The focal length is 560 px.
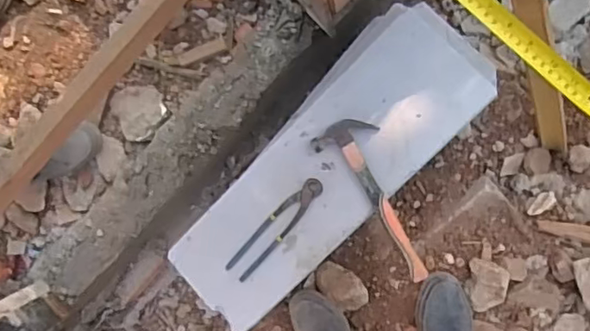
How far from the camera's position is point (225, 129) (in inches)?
45.41

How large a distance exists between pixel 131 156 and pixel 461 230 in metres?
0.774

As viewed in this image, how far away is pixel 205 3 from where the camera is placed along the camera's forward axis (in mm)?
1362

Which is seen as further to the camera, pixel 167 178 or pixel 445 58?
pixel 167 178

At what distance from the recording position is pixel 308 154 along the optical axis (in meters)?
0.938

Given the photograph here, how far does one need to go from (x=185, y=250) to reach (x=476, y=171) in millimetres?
632

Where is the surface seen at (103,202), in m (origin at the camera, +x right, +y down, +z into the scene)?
(-0.463, 0.089, 1.365)

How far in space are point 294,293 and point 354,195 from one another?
380mm

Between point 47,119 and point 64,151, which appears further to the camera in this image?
point 64,151

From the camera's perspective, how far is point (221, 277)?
0.984 metres

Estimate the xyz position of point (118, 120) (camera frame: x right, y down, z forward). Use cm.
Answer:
(-42.7, -11.0, 136.4)

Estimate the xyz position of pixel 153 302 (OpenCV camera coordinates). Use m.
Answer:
(-0.358, 0.345, 1.422)

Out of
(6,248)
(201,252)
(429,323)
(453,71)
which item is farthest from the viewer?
(6,248)

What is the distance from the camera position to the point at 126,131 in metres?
1.343

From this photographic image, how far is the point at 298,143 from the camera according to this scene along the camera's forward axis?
94.8 centimetres

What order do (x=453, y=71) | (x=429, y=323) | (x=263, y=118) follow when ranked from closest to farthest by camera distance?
1. (x=453, y=71)
2. (x=429, y=323)
3. (x=263, y=118)

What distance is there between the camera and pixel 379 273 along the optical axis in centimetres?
120.8

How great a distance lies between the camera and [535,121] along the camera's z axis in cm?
118.9

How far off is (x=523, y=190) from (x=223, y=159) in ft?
2.101

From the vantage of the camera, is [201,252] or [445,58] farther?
[201,252]

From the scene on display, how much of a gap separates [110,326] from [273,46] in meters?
0.828

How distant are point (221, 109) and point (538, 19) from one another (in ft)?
2.010

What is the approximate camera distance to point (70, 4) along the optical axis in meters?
1.332
